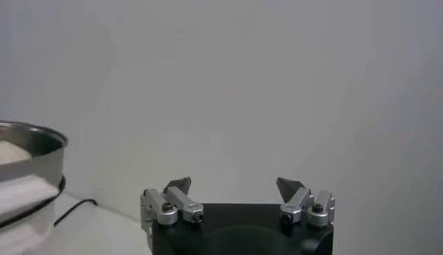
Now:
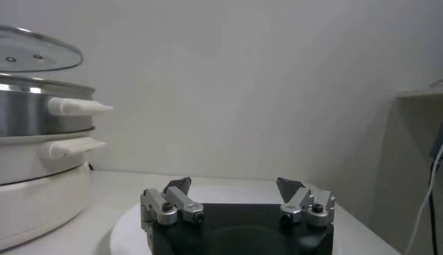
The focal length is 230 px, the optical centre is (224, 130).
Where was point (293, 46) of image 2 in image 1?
[374, 100]
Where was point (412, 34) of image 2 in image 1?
out of view
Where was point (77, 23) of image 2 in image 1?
[98, 41]
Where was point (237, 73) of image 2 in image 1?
[276, 126]
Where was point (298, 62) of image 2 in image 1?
[378, 124]
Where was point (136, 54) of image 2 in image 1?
[153, 83]
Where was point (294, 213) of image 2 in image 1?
on the gripper
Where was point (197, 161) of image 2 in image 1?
hidden
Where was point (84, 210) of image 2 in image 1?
out of view
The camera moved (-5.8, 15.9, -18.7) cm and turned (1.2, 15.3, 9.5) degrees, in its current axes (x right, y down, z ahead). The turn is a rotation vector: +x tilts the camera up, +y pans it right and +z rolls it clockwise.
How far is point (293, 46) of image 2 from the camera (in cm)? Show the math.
Same point in image 1: (374, 100)
Lens distortion: small
Without the rotation = (374, 100) rotated by (-1.2, -15.3, -9.5) degrees = (292, 91)
Disparity in y = 91 − 46 = 45 px
Pixels from centre = 91 − 130 = -39 px
Depth = (focal length × move down − pixels from centre × move ahead) / disparity = (230 × 15.9 − (-39) × (-18.7)) / 45 = (3657 − 729.3) / 45 = 2927.7 / 45 = 65.1 cm
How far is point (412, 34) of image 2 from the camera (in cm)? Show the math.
Same point in image 1: out of view, so can't triangulate
Estimated depth ≈ 65.4 cm
